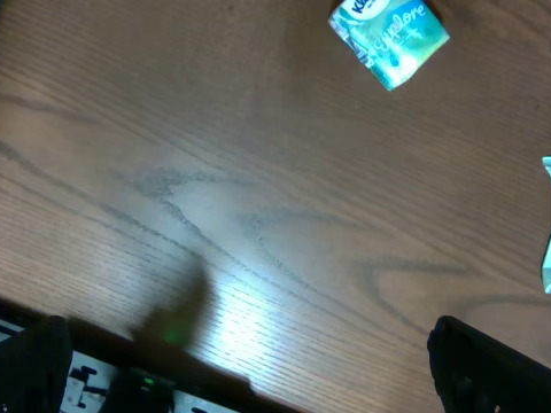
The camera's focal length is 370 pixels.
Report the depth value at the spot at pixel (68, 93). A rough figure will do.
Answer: 12 in.
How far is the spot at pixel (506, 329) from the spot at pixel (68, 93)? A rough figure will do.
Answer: 18 in.
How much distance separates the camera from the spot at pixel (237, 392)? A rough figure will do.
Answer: 15 in.
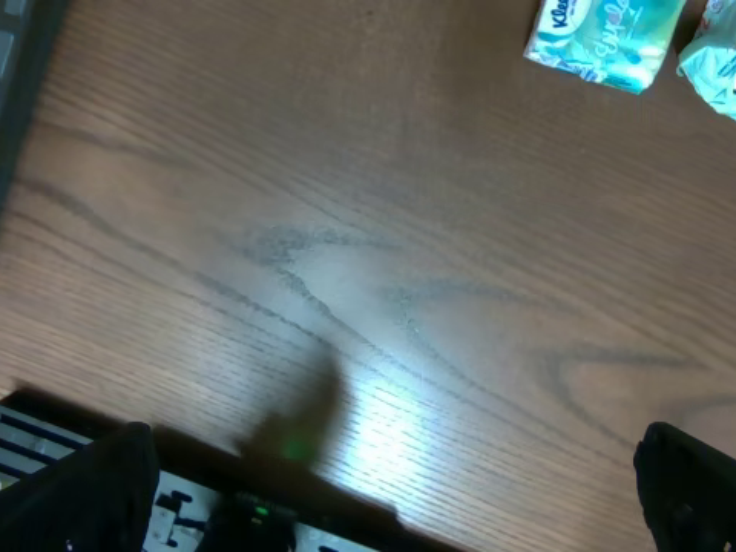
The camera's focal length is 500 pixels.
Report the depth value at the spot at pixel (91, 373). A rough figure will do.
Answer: 14 in.
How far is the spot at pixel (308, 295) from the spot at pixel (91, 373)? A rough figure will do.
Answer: 7 in.
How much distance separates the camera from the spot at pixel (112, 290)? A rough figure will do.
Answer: 14 in.
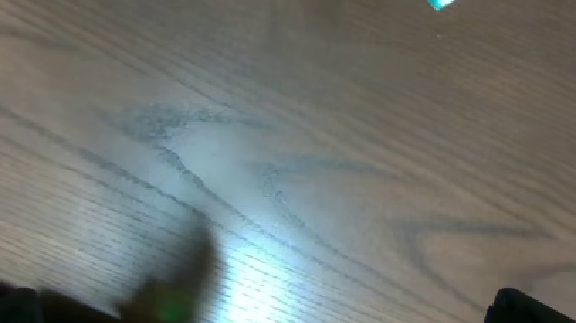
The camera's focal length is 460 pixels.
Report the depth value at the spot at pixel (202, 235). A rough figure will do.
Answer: 14 in.
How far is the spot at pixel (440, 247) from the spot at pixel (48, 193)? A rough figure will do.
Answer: 12 in.
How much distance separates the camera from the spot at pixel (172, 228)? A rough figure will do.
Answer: 13 in.
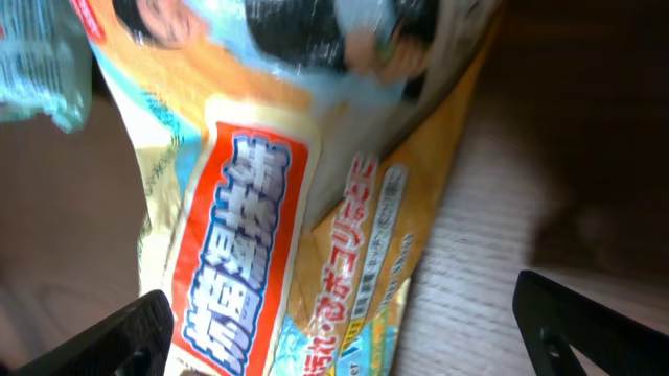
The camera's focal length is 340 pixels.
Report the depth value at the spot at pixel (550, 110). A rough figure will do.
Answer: 4 in.
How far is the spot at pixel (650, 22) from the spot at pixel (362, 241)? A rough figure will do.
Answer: 3 in.
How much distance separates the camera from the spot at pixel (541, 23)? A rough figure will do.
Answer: 3 in.
